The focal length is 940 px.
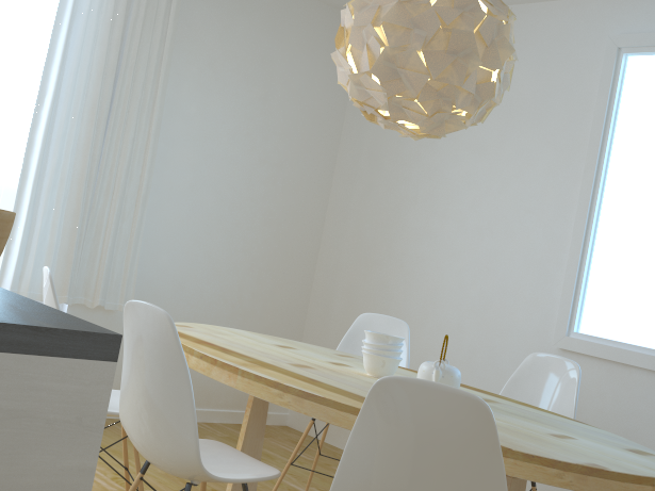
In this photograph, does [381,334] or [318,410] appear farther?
[381,334]

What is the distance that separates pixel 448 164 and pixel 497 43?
2359 millimetres

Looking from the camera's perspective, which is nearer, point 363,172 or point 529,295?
point 529,295

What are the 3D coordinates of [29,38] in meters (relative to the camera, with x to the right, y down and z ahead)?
(-1.55, -1.08, 4.79)

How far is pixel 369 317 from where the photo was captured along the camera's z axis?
4573 millimetres

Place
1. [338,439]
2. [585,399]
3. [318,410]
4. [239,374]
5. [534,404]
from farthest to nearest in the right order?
[338,439]
[585,399]
[534,404]
[239,374]
[318,410]

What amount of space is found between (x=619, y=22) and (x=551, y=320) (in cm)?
153

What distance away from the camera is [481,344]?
511 centimetres

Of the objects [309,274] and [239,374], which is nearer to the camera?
[239,374]

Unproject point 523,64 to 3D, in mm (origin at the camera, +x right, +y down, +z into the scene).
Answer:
(1068, -991, 5182)

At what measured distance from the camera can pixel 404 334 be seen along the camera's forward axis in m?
4.48

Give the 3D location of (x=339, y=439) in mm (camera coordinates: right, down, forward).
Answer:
(68, 1174, 5788)

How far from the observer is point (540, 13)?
5149 mm

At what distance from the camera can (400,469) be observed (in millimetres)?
2080

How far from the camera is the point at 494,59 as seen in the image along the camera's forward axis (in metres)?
3.10

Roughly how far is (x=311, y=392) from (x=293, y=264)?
3.32 meters

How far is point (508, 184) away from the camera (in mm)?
5136

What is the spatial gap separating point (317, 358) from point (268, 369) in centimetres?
63

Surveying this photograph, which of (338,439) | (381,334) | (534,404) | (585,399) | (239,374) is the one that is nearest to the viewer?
(239,374)

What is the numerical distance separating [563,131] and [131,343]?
3.02 meters

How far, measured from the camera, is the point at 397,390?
2.06 m

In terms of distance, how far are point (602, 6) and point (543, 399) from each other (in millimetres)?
2124

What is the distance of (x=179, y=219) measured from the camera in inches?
214
